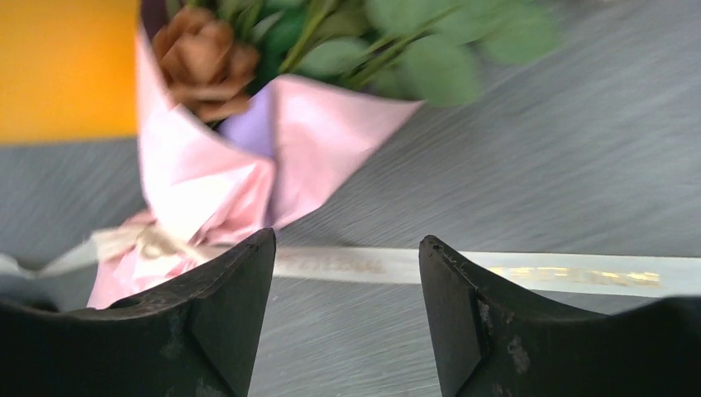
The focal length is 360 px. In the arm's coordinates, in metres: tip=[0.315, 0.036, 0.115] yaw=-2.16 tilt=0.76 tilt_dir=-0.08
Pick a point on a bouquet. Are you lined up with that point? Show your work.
Bouquet: at (283, 83)
Going straight down, the gripper lands at: (411, 192)
Offset right in the image ≈ -0.047 m
Offset up in the image ≈ 0.066 m
Image right, in the arm's axes = (cos(yaw), sin(yaw)) = (cos(-2.16), sin(-2.16)) = (-0.556, -0.831)
Image up, in the arm's axes = (-sin(yaw), cos(yaw)) = (0.831, -0.556)
Move = offset right × image right + offset up × image up = -0.047 × (-0.556, -0.831) + 0.066 × (0.831, -0.556) = (0.081, 0.002) m
Target = tip + move = (0.315, 0.036) + (0.081, 0.002) = (0.396, 0.038) m
Distance to move = √(0.081² + 0.002²) = 0.081 m
Lined up (within 0.02 m)? 0.081 ≥ 0.02, so no
